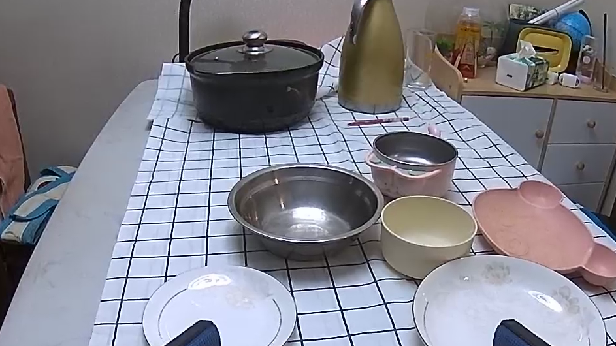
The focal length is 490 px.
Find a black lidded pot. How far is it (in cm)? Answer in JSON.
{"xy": [253, 89], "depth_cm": 80.8}
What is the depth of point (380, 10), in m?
0.909
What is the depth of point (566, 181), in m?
1.342
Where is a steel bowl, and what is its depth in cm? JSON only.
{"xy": [306, 209], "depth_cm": 64.6}
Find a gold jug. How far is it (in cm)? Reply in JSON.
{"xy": [371, 49], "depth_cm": 94.2}
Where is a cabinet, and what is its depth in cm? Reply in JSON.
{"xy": [552, 121], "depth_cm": 122.2}
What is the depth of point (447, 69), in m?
1.145
